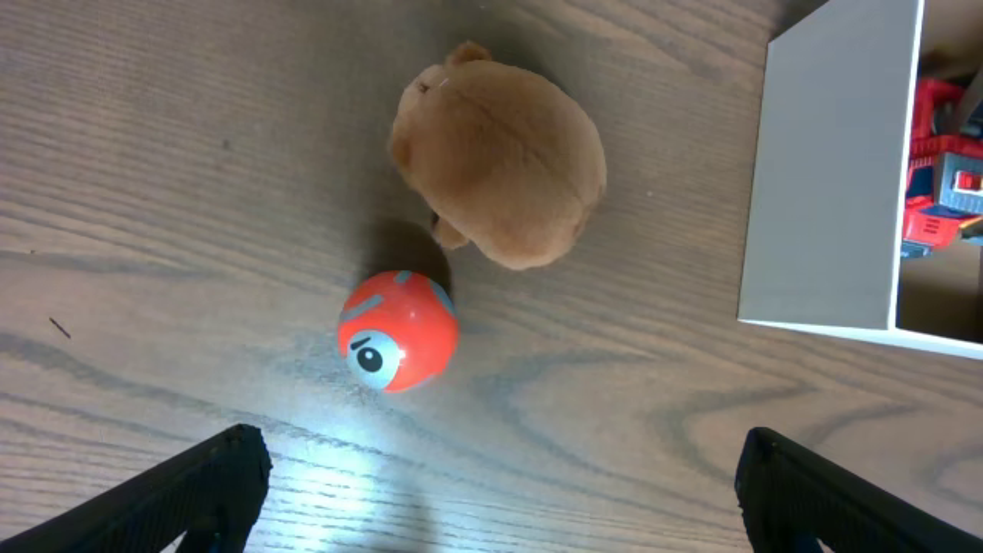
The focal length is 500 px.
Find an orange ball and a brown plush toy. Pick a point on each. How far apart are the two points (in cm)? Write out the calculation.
Orange ball: at (400, 332), depth ≈ 22.1 cm
Brown plush toy: at (501, 162), depth ≈ 21.3 cm
Gap in the image plane ≈ 8.6 cm
Depth gap = 22.1 - 21.3 = 0.8 cm
Distance = √(gap in the image plane² + depth gap²) = √(8.6² + 0.8²) = 8.6 cm
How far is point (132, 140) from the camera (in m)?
0.258
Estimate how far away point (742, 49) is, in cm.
32.3
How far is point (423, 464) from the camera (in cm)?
27.8
